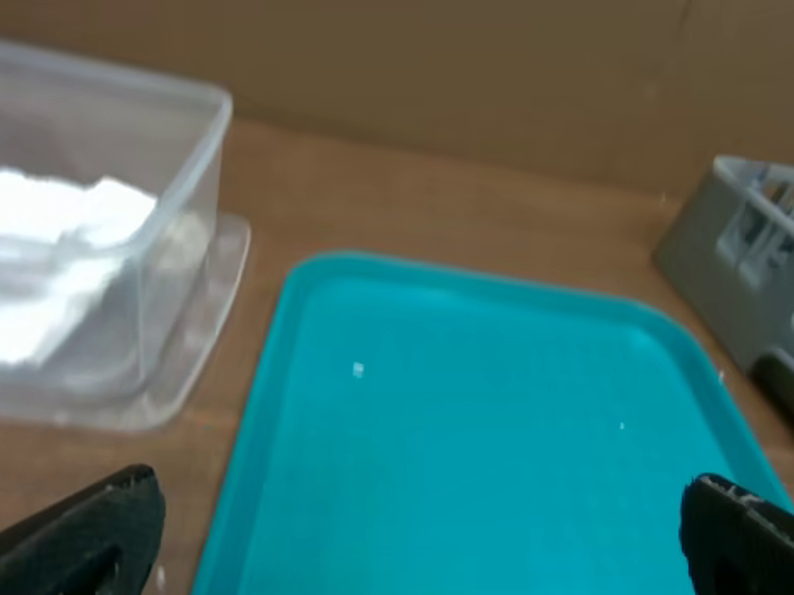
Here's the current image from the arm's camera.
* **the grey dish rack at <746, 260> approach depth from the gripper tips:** 33.3 cm
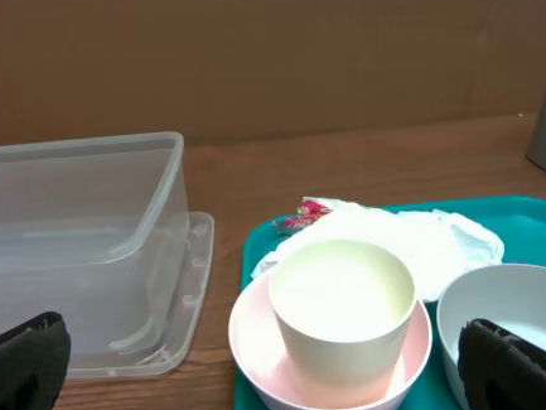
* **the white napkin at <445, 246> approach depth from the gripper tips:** 21.0 cm
